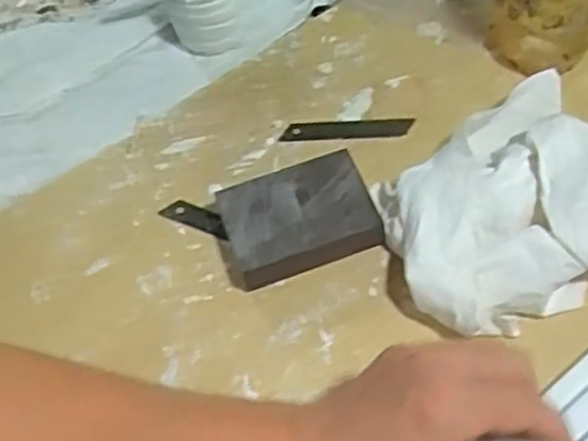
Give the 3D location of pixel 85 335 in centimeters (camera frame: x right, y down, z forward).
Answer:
(-13.7, 7.6, 50.1)

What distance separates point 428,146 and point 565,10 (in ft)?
0.443

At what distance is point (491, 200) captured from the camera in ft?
1.535

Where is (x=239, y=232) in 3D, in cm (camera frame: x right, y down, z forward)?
(-3.6, 0.8, 49.7)

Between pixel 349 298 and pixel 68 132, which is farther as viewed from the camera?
pixel 68 132

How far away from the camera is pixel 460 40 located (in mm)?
602

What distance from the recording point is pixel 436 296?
1.449ft

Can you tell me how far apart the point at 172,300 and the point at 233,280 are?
43 mm

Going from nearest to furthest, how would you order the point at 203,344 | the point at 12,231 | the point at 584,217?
1. the point at 584,217
2. the point at 203,344
3. the point at 12,231

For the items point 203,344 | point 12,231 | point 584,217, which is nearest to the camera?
point 584,217

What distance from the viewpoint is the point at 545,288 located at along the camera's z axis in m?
0.441

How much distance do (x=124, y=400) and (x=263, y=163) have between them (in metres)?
0.253

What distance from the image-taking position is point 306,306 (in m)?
0.486

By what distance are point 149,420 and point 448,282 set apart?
19.8 centimetres

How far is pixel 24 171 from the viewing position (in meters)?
0.596

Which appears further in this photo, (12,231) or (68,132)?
(68,132)

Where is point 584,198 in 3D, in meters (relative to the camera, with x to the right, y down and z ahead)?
(0.178, -0.014, 0.442)

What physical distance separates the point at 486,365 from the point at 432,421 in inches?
1.54

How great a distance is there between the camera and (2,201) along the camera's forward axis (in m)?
0.578

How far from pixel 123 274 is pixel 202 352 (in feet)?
0.279

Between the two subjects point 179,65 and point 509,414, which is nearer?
point 509,414

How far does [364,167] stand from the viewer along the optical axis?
0.532m

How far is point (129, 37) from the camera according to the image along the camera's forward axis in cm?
66.8
